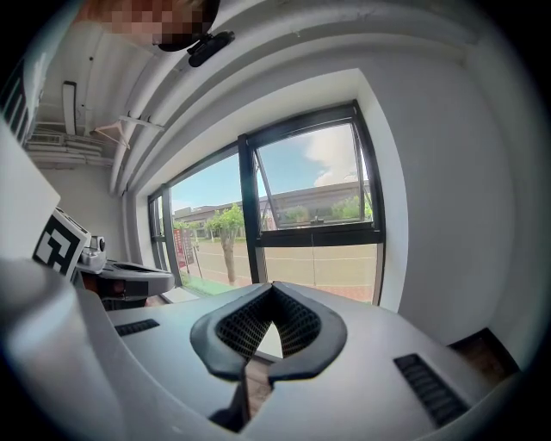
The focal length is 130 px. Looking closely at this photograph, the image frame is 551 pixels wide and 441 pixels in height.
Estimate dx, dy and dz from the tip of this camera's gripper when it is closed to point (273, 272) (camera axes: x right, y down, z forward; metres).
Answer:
(0.001, 0.409, 0.981)

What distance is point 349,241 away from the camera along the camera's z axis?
736mm

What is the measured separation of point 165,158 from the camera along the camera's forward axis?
110.6 cm

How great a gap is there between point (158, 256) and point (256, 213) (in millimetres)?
2575

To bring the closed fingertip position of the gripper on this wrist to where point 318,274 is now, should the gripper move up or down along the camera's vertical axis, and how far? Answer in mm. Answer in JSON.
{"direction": "down", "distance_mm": 368}

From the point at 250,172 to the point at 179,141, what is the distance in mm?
808

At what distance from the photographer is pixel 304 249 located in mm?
949

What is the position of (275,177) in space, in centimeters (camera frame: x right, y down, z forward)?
(1.6, -36.9, 109.1)

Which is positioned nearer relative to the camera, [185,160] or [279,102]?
[279,102]

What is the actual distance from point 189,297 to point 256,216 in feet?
5.395

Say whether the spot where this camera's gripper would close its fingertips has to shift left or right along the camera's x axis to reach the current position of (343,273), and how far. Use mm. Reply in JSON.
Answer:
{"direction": "right", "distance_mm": 520}

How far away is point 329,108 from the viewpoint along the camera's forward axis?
70.1cm

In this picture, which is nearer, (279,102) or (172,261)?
(279,102)

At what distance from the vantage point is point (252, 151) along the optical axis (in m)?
1.003

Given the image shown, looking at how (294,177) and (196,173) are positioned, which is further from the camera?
(196,173)

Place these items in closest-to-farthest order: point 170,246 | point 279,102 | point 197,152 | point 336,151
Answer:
point 279,102, point 336,151, point 197,152, point 170,246

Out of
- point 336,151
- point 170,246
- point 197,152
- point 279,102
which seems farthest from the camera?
point 170,246

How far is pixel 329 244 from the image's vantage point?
0.792m

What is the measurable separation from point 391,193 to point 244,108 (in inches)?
38.40

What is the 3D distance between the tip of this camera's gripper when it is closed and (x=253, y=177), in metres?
0.966

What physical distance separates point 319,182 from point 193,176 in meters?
1.446

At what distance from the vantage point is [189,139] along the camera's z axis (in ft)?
2.932

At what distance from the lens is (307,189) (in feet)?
3.345

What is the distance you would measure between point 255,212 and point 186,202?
3.841 ft

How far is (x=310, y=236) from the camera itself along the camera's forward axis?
840 millimetres

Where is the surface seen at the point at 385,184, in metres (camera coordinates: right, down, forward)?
(0.593, -0.186, 0.558)

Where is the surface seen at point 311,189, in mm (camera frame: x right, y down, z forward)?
(301, -248, 1014)
